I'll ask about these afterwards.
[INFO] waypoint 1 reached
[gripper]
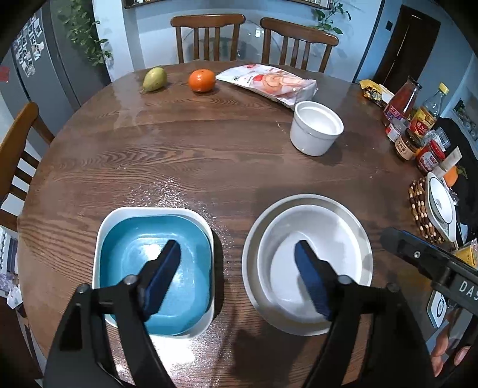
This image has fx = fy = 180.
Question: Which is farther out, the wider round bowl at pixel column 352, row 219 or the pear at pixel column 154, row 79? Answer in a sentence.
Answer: I think the pear.

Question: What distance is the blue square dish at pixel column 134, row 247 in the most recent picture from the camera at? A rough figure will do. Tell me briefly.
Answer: 7 inches or so.

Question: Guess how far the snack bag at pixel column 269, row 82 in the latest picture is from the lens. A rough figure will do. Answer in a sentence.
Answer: I'd estimate 13 inches.

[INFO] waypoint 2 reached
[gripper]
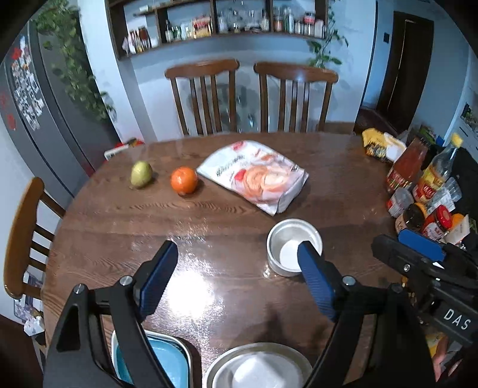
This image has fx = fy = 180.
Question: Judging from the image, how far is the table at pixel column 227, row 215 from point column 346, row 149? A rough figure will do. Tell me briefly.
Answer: Somewhere around 16 inches.

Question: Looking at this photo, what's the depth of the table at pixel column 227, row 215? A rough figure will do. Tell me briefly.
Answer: Around 14 inches.

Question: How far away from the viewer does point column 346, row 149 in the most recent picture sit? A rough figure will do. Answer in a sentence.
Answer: The depth is 19 inches.

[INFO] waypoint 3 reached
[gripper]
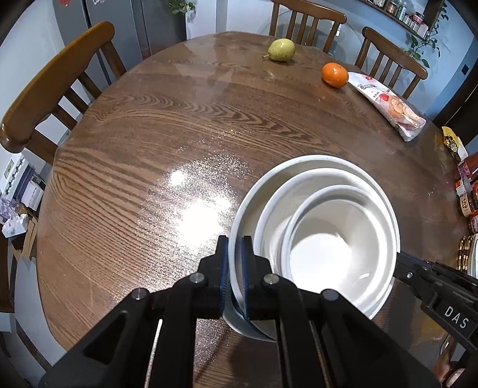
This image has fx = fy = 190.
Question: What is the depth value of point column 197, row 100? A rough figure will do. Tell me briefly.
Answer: 10 inches or so.

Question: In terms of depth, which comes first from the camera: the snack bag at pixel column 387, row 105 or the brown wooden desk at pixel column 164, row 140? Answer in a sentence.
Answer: I'd say the brown wooden desk.

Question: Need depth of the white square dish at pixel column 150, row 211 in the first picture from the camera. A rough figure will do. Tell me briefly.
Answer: 7 inches or so.

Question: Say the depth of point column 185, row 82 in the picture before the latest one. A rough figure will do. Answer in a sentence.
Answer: Point column 185, row 82 in the picture before the latest one sits about 41 inches away.

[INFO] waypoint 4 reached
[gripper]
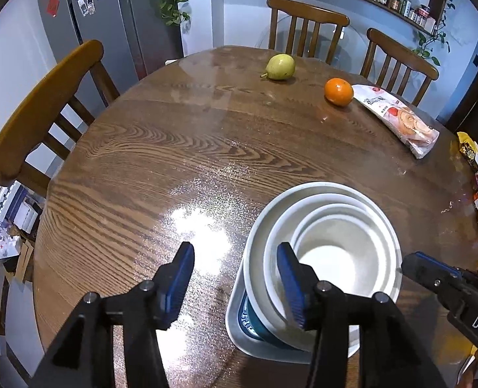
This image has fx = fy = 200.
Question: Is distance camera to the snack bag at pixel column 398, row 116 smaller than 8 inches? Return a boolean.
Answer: False

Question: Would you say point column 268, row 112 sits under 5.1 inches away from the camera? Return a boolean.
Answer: False

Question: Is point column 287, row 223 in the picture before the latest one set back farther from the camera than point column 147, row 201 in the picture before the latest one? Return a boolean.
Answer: False

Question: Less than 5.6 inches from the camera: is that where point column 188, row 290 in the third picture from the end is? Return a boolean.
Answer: False

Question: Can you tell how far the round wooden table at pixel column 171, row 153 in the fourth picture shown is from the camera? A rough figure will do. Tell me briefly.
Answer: 11 inches, roughly.

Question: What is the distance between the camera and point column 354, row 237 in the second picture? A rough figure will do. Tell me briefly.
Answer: 12 inches or so.

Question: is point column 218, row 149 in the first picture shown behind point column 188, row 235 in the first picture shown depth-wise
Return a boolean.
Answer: True

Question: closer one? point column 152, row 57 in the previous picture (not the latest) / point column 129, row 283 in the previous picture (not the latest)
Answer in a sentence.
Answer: Point column 129, row 283 in the previous picture (not the latest) is the nearer one.

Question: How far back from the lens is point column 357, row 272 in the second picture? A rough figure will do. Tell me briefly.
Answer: Roughly 10 inches.

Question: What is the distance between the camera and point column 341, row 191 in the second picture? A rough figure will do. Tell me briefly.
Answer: Looks like 15 inches.

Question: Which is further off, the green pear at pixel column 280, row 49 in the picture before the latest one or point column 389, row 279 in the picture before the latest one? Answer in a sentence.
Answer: The green pear at pixel column 280, row 49 in the picture before the latest one lies farther out.

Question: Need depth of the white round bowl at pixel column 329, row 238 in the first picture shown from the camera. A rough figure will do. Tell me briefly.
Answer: Approximately 7 inches.

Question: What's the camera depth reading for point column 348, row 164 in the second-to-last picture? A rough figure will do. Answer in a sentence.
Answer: That's 5 inches.

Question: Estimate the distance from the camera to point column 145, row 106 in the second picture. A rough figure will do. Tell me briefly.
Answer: Approximately 47 inches.

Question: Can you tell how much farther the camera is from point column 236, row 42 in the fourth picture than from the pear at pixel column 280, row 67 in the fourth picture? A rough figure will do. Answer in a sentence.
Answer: I'd say 31 inches.

